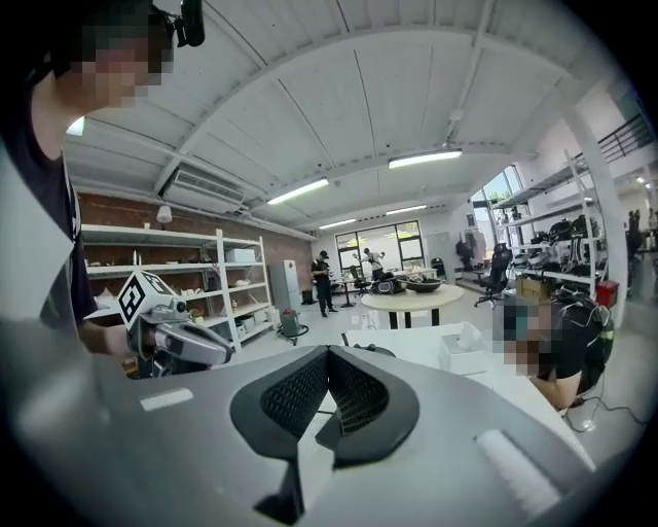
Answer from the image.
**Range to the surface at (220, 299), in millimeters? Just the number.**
2489

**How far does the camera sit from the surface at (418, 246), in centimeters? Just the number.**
493.4

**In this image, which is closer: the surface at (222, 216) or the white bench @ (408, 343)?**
white bench @ (408, 343)

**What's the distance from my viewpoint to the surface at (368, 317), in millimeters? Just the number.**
3144

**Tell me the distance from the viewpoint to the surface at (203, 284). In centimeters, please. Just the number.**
226.9

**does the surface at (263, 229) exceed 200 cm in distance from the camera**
Yes.

